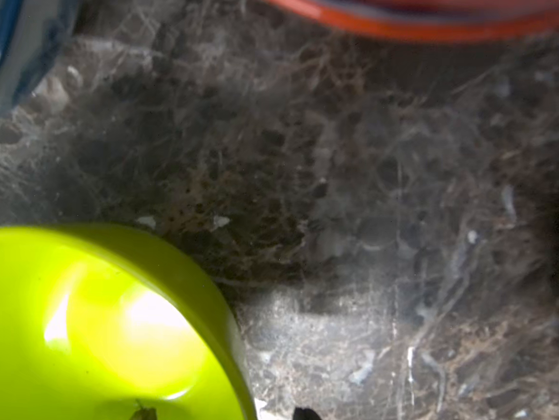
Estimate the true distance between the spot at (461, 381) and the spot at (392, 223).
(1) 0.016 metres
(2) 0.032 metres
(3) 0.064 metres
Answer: (3) 0.064 metres
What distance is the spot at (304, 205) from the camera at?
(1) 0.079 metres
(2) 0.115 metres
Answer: (2) 0.115 metres
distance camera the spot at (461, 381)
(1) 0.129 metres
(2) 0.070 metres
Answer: (1) 0.129 metres
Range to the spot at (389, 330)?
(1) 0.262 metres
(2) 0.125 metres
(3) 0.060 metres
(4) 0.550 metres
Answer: (2) 0.125 metres
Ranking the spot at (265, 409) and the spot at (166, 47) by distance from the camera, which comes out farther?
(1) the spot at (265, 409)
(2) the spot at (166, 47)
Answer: (1) the spot at (265, 409)
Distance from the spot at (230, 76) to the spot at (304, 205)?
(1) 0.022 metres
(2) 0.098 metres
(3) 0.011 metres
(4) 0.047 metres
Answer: (4) 0.047 metres
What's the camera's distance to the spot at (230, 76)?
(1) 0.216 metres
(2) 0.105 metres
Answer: (2) 0.105 metres
